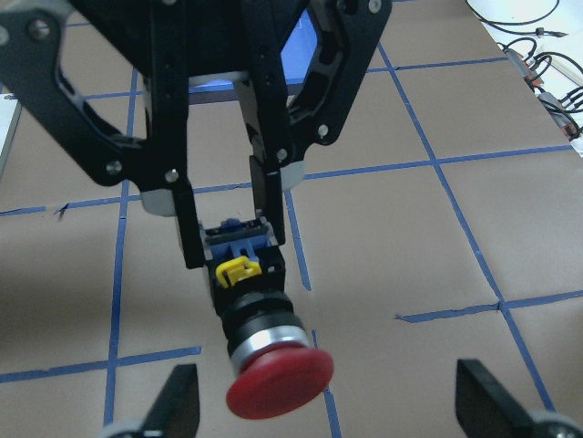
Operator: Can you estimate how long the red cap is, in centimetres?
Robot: The real-world length of the red cap comes to approximately 4cm.
